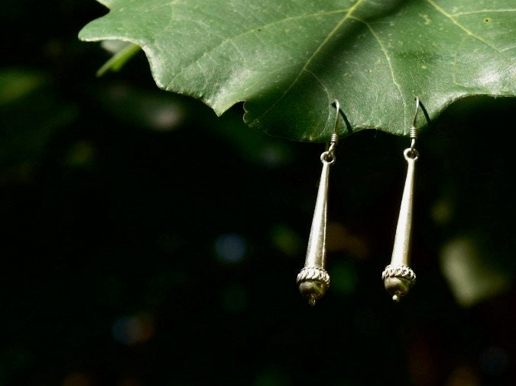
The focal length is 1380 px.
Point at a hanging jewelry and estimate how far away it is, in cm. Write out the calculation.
Pixel: (317, 235)
Opposite edges: (309, 303), (335, 101)
Size in pixels = √((335 - 309)² + (303 - 101)²) = 204 px
Real size ≈ 4.8 cm
Depth = focal length × real size / size in pixels = 1380 × 4.8 / 204 = 32.5 cm
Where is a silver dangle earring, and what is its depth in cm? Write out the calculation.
Pixel: (403, 235)
Opposite edges: (397, 299), (417, 99)
Size in pixels = √((417 - 397)² + (299 - 99)²) = 201 px
Real size ≈ 4.7 cm
Depth = focal length × real size / size in pixels = 1380 × 4.7 / 201 = 32.3 cm
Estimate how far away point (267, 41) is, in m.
0.334
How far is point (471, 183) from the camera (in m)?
0.502
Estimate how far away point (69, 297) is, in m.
0.529
